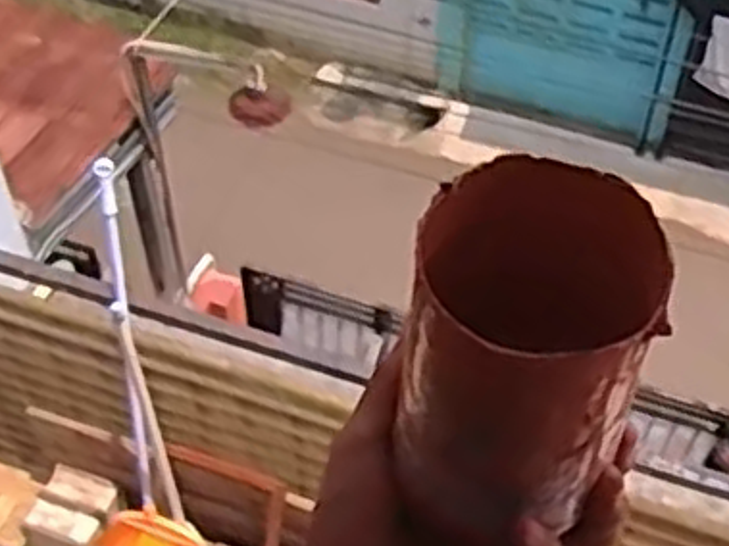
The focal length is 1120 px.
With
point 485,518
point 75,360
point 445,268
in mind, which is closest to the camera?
point 445,268

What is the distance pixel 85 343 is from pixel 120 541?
1.722 ft

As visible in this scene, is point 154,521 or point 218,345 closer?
point 218,345

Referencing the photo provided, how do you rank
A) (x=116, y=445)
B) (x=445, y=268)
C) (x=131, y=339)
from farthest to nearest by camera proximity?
(x=116, y=445) → (x=131, y=339) → (x=445, y=268)

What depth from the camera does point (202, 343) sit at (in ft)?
7.578

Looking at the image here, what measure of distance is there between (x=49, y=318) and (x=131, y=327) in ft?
1.447

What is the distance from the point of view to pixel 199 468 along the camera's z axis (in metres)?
2.573

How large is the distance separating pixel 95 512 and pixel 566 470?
260.7 cm

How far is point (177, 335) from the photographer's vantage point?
227.2 cm

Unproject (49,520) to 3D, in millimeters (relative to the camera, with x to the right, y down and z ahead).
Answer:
(-788, 618, 2805)

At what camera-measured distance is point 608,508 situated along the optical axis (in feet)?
1.382

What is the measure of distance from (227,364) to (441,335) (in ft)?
6.684

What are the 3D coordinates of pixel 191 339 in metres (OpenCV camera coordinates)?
(-0.352, 0.135, 2.283)

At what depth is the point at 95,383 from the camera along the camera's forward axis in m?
2.616

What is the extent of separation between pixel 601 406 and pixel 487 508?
66 mm

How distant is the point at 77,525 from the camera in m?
2.815

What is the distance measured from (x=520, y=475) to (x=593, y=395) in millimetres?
45

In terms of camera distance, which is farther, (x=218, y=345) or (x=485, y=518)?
(x=218, y=345)

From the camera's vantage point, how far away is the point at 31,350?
2.568m

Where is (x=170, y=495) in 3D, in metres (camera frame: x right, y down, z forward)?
(-0.455, 0.521, 2.623)

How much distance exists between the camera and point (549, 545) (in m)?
0.400

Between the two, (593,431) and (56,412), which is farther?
(56,412)

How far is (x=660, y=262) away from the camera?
36.2 cm
